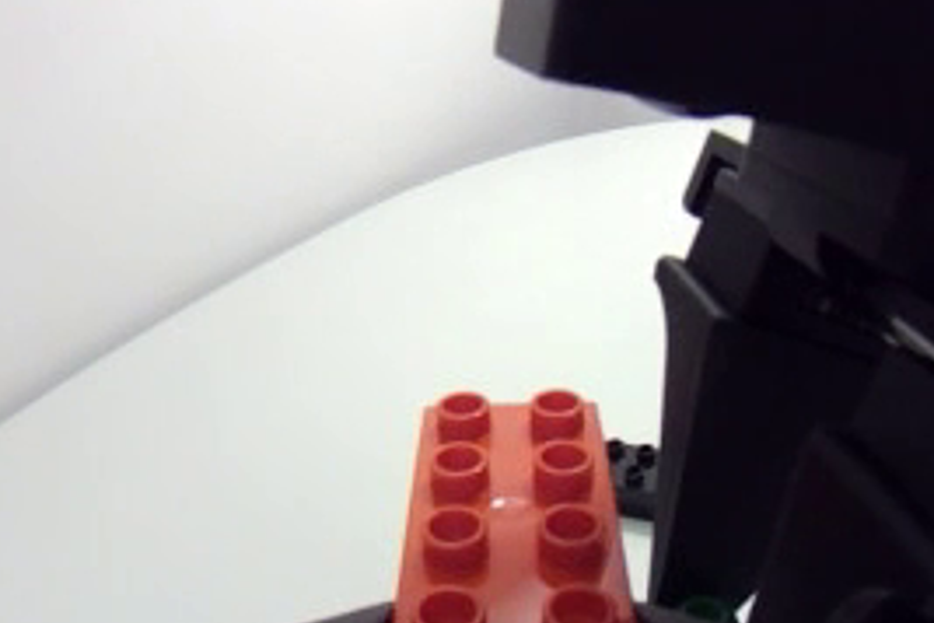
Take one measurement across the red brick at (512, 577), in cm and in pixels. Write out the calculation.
Physical size ≈ 3.1 cm
Edges: (397, 577), (624, 577)
Apparent size = 624 - 397 = 227 px
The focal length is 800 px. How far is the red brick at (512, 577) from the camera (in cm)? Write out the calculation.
Depth = focal length · physical size / apparent size = 800 · 3.1 / 227 = 10.9 cm
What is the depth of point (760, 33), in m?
0.07
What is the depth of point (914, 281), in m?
0.08
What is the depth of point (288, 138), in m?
0.74
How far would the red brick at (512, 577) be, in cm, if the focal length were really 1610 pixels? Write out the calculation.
Depth = focal length · physical size / apparent size = 1610 · 3.1 / 227 = 22.0 cm
